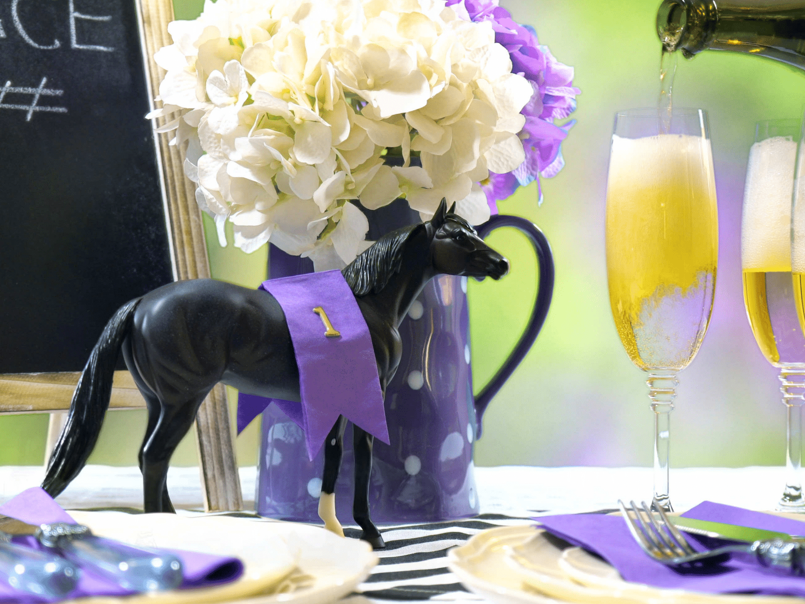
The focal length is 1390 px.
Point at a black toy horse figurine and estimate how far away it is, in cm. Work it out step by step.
Position in the image: (256, 353)
Endpoints: (52, 454), (500, 257)
Size in the image = √((500 − 52)² + (454 − 257)²) = 489 px
Actual size ≈ 27.4 cm
Depth = focal length × actual size ÷ size in the image = 1390 × 27.4 ÷ 489 = 77.9 cm
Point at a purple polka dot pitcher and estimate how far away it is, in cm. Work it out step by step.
Position in the image: (409, 402)
Endpoints: (316, 522), (526, 221)
Size in the image = √((526 − 316)² + (522 − 221)²) = 367 px
Actual size ≈ 23.6 cm
Depth = focal length × actual size ÷ size in the image = 1390 × 23.6 ÷ 367 = 89.4 cm
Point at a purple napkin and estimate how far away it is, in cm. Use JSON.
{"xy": [728, 573], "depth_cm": 56.5}
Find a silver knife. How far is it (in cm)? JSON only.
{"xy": [92, 551], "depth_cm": 55.4}
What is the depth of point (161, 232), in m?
1.041
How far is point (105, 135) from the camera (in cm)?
103.8
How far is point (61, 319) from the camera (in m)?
0.994
